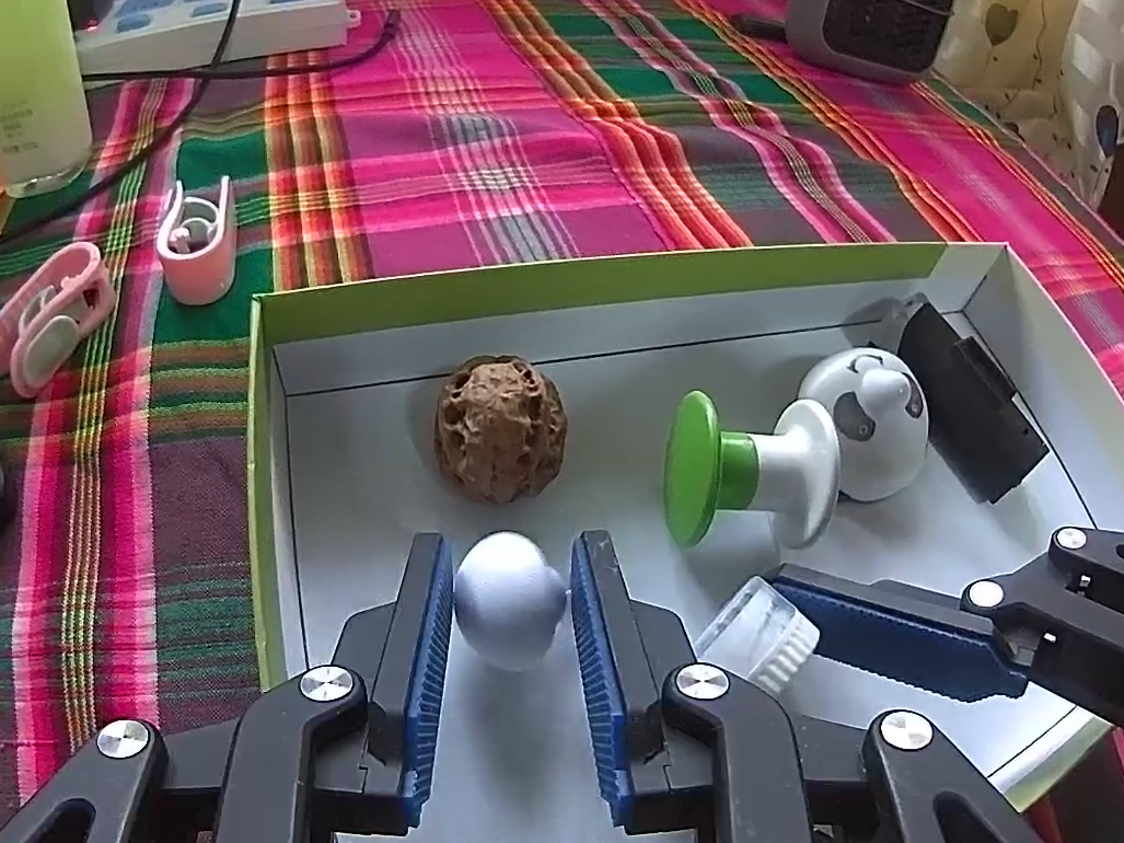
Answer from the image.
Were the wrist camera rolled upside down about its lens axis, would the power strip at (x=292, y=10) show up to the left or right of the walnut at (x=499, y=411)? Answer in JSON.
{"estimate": "right"}
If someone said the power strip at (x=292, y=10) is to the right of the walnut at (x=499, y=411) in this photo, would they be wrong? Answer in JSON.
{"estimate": "yes"}
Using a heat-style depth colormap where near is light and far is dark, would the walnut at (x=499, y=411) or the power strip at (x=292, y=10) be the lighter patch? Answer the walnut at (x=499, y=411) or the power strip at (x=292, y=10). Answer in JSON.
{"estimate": "the walnut"}
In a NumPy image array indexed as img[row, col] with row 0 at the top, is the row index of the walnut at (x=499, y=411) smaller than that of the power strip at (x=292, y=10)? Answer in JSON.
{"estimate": "no"}
